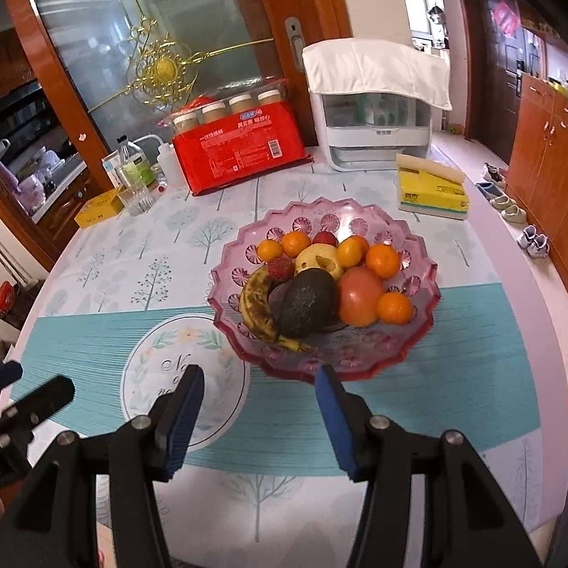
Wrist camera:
When it comes to actual width, the wider of the avocado and one of the oranges is the avocado.
Relative to the banana, the oranges are on the right in the image.
The horizontal direction the banana must move in the image to reach the pink bowl @ (420, 280) is right.
Carrying the pink bowl @ (420, 280) to the avocado means a horizontal move to the left in the frame.
